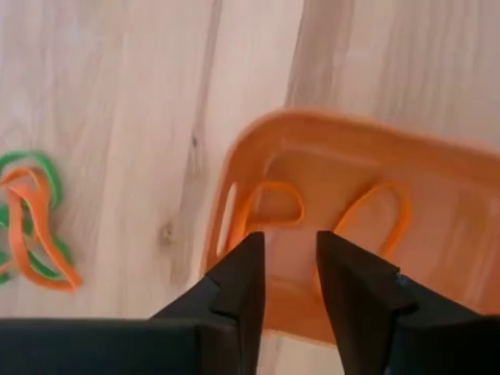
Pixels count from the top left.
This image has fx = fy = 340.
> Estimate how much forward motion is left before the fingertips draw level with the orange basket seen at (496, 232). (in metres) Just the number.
0.061
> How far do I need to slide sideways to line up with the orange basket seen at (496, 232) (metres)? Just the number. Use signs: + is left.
-0.115
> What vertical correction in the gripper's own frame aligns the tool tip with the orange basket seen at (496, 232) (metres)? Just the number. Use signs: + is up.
-0.025
